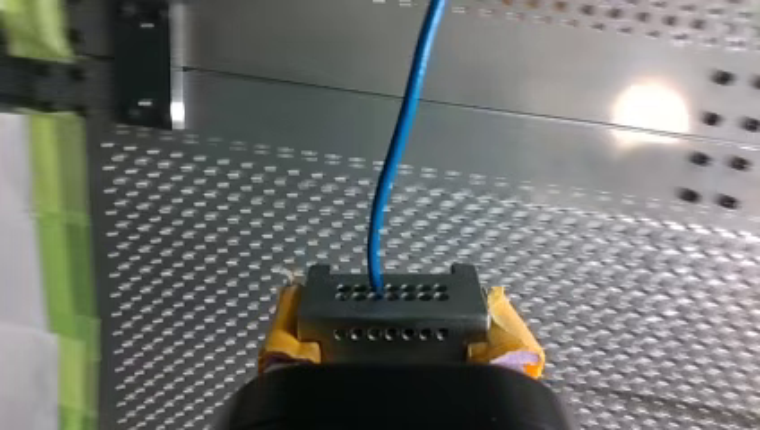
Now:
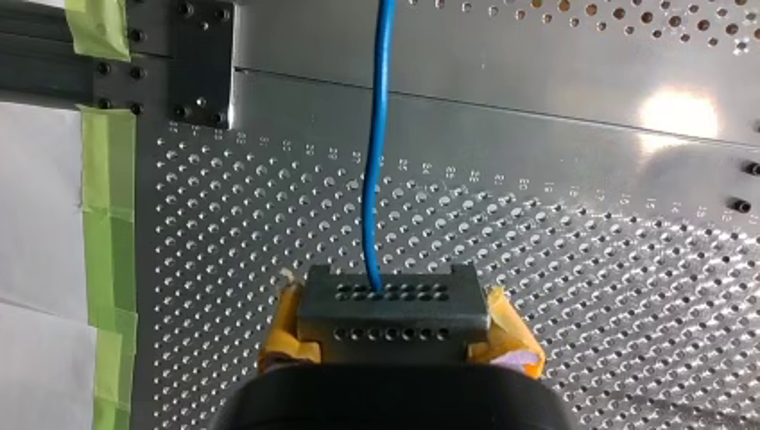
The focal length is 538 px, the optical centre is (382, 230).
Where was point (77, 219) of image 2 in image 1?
[28, 225]
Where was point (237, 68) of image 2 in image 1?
[185, 68]
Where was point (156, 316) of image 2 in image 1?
[115, 321]
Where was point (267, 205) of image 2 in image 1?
[223, 206]
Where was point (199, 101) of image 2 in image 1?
[143, 102]
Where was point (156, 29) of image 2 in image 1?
[102, 29]
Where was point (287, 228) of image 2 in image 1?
[244, 229]
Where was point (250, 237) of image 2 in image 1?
[204, 239]
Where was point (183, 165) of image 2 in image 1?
[132, 168]
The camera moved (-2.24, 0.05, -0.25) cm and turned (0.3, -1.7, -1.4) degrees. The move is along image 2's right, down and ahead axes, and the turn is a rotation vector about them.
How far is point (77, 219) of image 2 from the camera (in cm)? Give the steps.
In image 1: (28, 225)
Lens distortion: small
With the camera's turn undone = (28, 225) rotated by (-0.3, 1.7, 1.4) degrees = (51, 220)
Disparity in x = 51 - 77 = -26 px
Pixels from centre = 51 - 382 = -331 px
Depth = (focal length * move right - pixels from centre * move ahead) / disparity = (538 * (-2.24) - (-331) * (-0.25)) / (-26) = (-1205.12 - 82.75) / (-26) = -1287.87 / (-26) = 49.5 cm
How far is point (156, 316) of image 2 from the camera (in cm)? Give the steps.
In image 1: (115, 321)
Lens distortion: small
With the camera's turn undone = (115, 321) rotated by (-0.3, 1.7, 1.4) degrees = (132, 316)
Disparity in x = 132 - 156 = -24 px
Pixels from centre = 132 - 382 = -250 px
Depth = (focal length * move right - pixels from centre * move ahead) / disparity = (538 * (-2.24) - (-250) * (-0.25)) / (-24) = (-1205.12 - 62.5) / (-24) = -1267.62 / (-24) = 52.8 cm
